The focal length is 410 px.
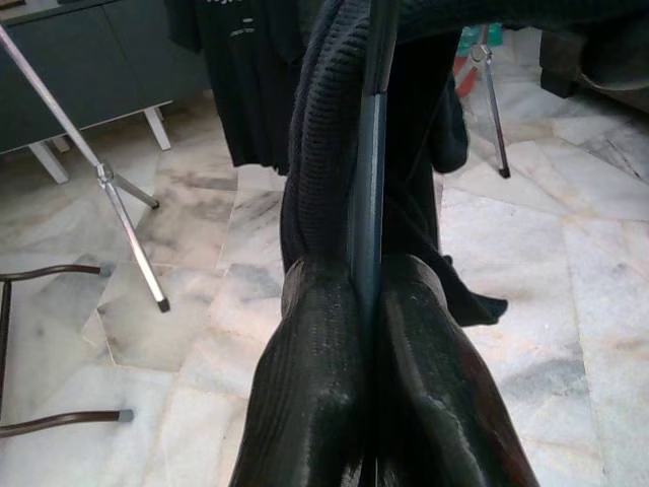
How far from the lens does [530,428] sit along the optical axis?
766mm

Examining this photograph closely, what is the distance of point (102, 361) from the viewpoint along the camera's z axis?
948 millimetres

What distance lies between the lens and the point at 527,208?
3.705 feet

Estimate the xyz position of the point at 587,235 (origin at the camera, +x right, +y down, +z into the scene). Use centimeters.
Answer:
(66.6, -2.2, 104.8)

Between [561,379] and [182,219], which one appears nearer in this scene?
[561,379]

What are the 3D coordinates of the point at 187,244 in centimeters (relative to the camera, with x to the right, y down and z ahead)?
(-41.0, -0.1, 118.0)

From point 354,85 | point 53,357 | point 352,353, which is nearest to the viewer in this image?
point 352,353

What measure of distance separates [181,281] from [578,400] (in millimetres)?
950

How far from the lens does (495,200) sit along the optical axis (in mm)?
1163

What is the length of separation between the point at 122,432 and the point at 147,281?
1.116 ft

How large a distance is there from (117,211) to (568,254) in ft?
3.615

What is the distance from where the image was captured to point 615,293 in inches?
36.74

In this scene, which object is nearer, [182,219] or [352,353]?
[352,353]

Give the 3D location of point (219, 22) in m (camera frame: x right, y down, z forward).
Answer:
(-0.237, -0.479, 0.878)

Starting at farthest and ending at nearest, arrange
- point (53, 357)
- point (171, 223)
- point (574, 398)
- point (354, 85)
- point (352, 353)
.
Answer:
point (171, 223) > point (53, 357) > point (574, 398) > point (354, 85) > point (352, 353)

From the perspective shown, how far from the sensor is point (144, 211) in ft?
4.269

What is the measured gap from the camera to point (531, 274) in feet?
3.243

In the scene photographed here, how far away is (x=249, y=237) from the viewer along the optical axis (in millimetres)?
1167

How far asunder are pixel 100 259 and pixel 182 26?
2.222 feet

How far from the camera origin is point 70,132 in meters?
0.858

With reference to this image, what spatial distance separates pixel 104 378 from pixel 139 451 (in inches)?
7.94

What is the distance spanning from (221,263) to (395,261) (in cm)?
107.5

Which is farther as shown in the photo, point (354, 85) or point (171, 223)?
point (171, 223)
